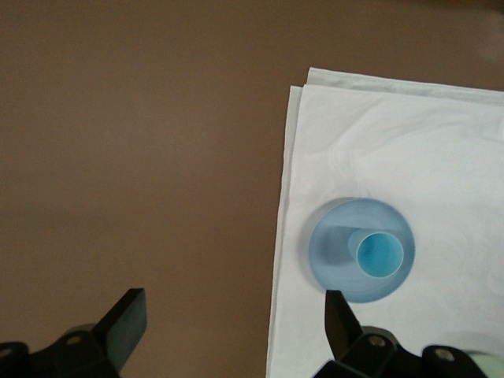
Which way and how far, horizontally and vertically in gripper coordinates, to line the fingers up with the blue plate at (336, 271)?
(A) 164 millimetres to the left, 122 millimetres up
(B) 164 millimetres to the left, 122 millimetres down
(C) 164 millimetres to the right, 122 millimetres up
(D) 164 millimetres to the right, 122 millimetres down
(D) 164 millimetres to the right, 122 millimetres down
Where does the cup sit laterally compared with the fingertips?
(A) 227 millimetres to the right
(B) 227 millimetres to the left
(A) 227 millimetres to the right
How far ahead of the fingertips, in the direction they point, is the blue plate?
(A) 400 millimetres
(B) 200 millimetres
(A) 400 millimetres
